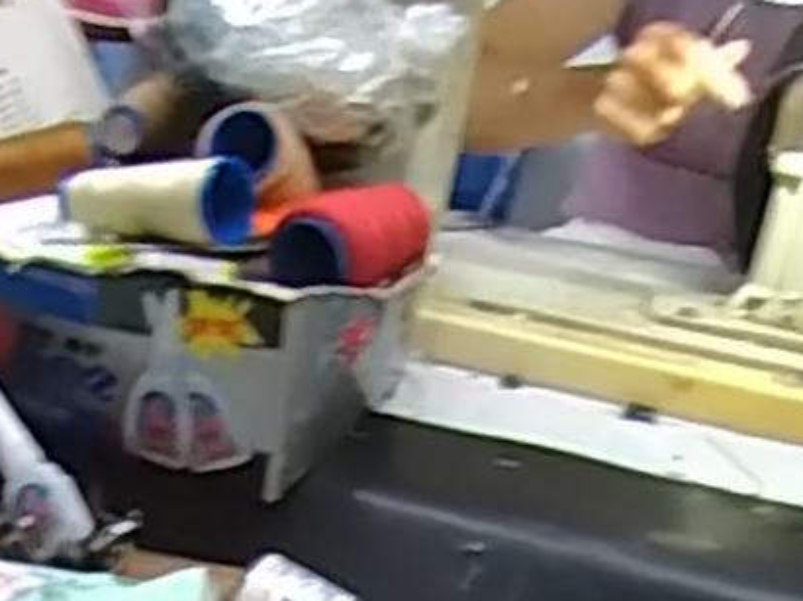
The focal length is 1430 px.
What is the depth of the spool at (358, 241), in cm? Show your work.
Edges: (268, 244), (431, 232)
Real span ≈ 8.3 cm
Apparent span = √((431 − 268)² + (244 − 232)²) = 163 px
Depth = focal length × real span / apparent span = 1430 × 8.3 / 163 = 72.8 cm
